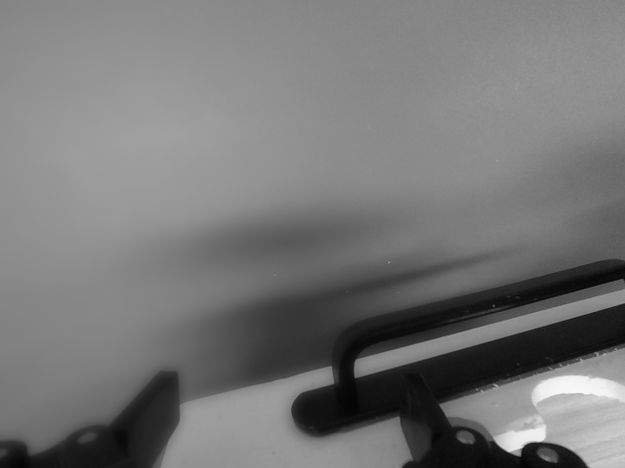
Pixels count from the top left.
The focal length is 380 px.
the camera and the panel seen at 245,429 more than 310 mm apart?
no
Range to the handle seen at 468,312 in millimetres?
182
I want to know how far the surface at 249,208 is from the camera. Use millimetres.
285
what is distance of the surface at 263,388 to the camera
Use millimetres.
202
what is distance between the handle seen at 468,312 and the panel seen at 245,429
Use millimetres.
122
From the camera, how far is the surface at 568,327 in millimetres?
204
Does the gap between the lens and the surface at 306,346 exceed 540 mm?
no
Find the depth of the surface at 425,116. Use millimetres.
303
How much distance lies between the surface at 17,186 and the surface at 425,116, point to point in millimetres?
299
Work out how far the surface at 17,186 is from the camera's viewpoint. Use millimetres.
250
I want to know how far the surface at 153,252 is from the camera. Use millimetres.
276
